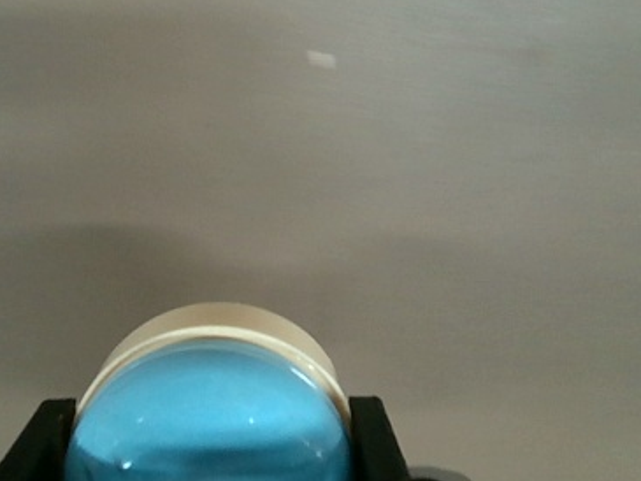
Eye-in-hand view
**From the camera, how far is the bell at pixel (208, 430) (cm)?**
The distance between the lens and the bell at pixel (208, 430) is 12.8 cm.

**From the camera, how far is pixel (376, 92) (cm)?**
The distance between the lens and pixel (376, 92) is 22.4 cm.

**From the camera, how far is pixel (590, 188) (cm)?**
The distance between the lens and pixel (590, 188) is 24.3 cm.

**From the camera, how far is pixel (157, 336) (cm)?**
The distance between the lens and pixel (157, 336) is 14.2 cm.

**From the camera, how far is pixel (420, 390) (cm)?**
The distance between the lens and pixel (420, 390) is 25.9 cm.

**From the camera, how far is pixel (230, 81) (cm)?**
The distance between the lens and pixel (230, 81) is 21.7 cm.

